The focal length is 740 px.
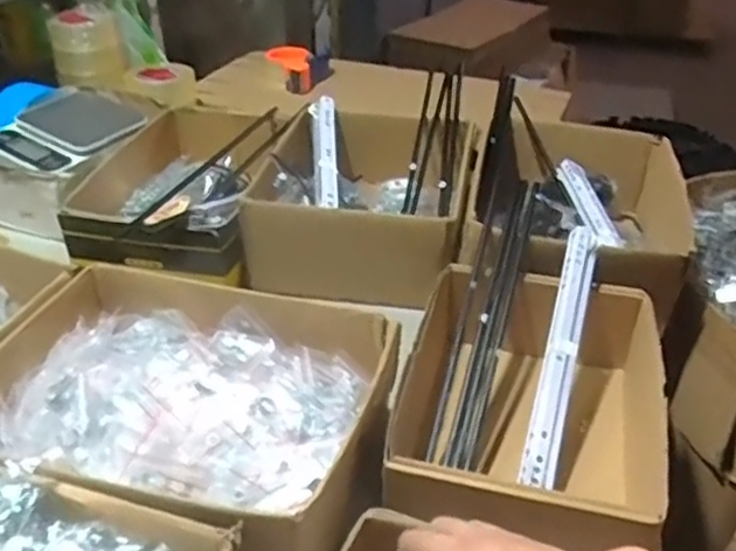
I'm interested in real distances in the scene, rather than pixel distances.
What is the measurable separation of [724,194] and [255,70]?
82.4cm

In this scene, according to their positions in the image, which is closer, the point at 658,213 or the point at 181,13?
the point at 658,213

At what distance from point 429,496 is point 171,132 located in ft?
2.541

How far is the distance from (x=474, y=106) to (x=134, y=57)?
611 millimetres

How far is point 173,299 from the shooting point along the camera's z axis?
0.735 m

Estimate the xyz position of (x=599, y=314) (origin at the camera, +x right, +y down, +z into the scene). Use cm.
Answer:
(24.4, 4.1, 77.5)

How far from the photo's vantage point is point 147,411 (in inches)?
23.27

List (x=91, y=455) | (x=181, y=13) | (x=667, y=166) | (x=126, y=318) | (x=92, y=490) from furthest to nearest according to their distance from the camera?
(x=181, y=13) → (x=667, y=166) → (x=126, y=318) → (x=91, y=455) → (x=92, y=490)

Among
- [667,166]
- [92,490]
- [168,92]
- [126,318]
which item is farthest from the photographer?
[168,92]

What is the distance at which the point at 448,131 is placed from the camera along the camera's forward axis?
109.2 centimetres

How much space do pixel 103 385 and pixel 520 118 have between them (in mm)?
695

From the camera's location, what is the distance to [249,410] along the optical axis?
2.093ft

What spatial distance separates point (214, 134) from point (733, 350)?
77.7 centimetres

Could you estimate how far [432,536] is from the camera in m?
0.438

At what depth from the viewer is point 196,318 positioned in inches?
28.97

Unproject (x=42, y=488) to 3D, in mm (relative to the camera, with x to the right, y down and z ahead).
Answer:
(-225, 147, 509)

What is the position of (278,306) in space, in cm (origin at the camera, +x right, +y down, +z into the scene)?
(-8.7, 3.0, 71.3)

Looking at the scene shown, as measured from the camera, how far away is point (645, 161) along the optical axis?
1.040 meters

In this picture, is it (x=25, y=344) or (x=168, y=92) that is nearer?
(x=25, y=344)

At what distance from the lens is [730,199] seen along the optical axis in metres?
1.042

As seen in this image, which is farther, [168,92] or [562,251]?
[168,92]

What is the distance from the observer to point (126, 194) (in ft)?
3.372

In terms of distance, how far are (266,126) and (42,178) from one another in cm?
32.6
